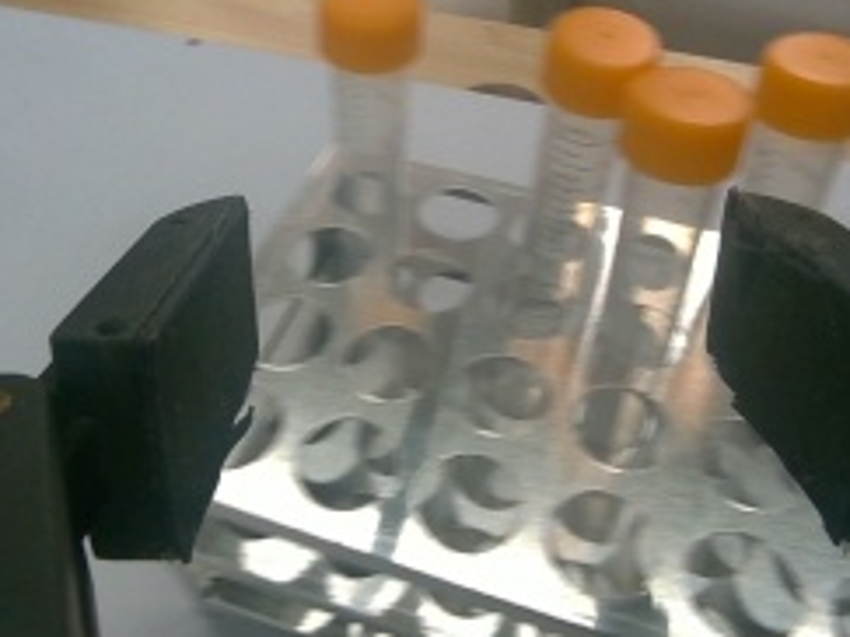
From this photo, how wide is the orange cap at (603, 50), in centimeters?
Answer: roughly 1.7 centimetres
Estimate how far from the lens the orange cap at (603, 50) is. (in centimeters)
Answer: roughly 13.6 centimetres
